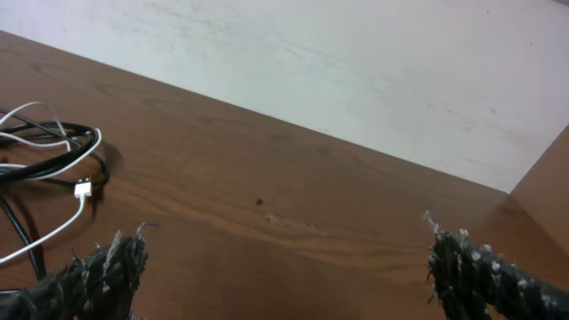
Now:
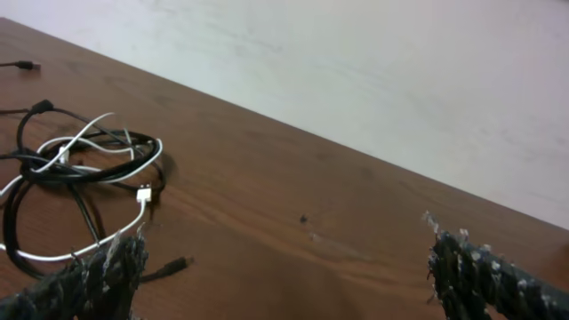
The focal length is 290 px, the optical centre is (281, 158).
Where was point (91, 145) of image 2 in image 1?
[16, 140]
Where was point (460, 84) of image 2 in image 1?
[405, 60]
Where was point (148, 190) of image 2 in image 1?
[87, 184]
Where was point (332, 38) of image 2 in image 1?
[280, 16]
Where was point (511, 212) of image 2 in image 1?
[454, 178]
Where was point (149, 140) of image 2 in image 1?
[87, 130]
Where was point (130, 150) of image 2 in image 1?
[65, 143]
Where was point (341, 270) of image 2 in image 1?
[299, 247]
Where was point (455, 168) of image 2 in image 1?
[405, 141]
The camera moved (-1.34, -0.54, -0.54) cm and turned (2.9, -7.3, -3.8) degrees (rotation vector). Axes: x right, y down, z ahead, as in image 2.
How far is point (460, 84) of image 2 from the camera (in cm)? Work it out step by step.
Match in image 1: (405, 60)
Lens distortion: small
With the camera's turn undone = (405, 60) rotated by (-2.9, 7.3, 3.8) degrees = (455, 80)
Parallax in x = 455 - 460 = -5 px, too small to triangulate
Depth by eye ≈ 52.8 cm
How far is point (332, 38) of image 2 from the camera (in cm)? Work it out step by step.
Match in image 1: (280, 16)
Lens distortion: small
With the camera's turn undone = (280, 16) rotated by (-2.9, 7.3, 3.8) degrees = (326, 34)
Parallax in x = 326 - 332 = -6 px, too small to triangulate
Depth by eye ≈ 54.3 cm
